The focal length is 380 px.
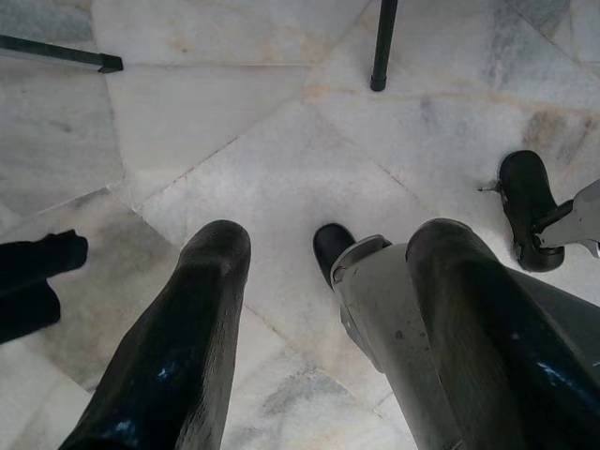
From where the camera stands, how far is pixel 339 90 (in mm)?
587

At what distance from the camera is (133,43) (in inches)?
22.97

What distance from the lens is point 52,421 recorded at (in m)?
0.644

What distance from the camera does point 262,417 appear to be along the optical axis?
2.047ft

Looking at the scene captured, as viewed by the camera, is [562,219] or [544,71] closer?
[562,219]

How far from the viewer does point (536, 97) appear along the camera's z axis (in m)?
0.586

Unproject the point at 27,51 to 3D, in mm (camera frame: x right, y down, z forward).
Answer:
(-351, -222, 480)

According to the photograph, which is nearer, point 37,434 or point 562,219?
point 562,219

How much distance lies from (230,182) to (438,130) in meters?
0.336

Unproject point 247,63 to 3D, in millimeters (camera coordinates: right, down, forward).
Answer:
(-85, -251, 585)

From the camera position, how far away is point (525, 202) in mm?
566

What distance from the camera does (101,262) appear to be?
0.604 meters

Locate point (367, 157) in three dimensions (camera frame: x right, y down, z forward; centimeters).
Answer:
(10.3, -10.7, 59.7)

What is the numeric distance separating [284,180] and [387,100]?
0.666ft

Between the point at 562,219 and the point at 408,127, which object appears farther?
the point at 408,127

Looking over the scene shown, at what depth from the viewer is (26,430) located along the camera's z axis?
65.1cm

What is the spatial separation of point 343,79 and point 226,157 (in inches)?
8.62

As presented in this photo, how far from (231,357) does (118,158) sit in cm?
58.5

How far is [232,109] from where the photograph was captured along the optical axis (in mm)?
592

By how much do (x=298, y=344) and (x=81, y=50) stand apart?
0.576 meters

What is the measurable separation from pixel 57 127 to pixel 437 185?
0.606 m
